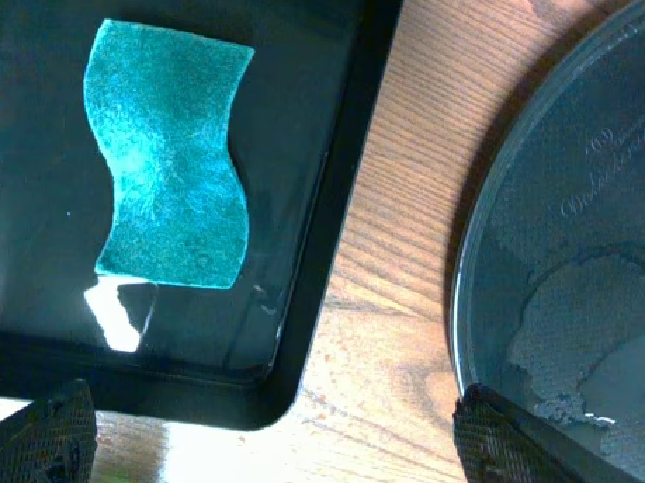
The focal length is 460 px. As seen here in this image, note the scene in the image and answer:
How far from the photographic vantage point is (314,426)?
0.920 ft

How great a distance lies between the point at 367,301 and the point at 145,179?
14.2 centimetres

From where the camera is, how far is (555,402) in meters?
0.314

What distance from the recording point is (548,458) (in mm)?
69

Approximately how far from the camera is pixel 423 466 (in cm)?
30.7

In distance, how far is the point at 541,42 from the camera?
267 mm

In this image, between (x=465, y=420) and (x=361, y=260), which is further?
(x=361, y=260)

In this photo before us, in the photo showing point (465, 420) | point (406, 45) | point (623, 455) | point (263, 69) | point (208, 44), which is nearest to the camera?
point (465, 420)

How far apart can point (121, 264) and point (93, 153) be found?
2.30 inches

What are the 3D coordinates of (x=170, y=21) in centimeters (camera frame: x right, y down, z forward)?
(-7.3, -10.5, 21.2)

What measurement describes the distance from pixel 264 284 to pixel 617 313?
9.08 inches

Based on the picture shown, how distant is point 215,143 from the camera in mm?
210

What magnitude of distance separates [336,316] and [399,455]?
0.358 ft

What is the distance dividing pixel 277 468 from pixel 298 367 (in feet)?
0.301

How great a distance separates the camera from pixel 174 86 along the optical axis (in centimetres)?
19.6

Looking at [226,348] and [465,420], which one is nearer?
[465,420]

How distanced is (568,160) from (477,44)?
0.285ft

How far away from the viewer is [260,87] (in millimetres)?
229

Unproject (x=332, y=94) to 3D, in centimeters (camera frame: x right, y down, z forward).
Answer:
(0.4, -7.6, 23.9)

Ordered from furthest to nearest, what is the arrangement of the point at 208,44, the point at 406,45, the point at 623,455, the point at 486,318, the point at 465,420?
the point at 623,455 > the point at 486,318 > the point at 406,45 > the point at 208,44 > the point at 465,420

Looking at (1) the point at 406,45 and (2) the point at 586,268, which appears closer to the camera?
(1) the point at 406,45

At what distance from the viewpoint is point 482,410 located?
88mm

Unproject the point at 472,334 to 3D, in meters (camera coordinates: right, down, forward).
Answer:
(0.090, 0.057, 0.287)
